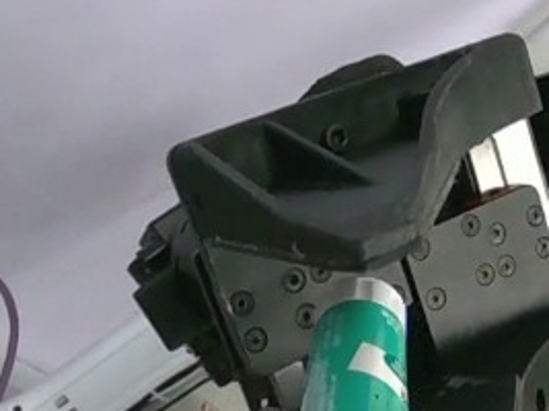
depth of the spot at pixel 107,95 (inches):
30.1
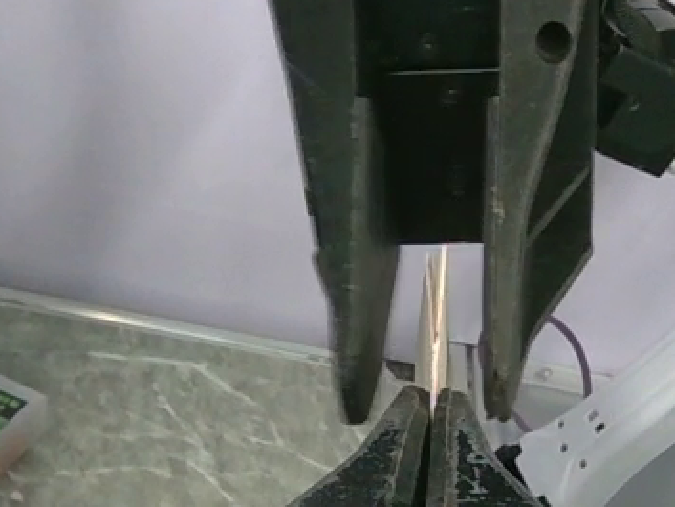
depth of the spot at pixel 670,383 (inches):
19.6
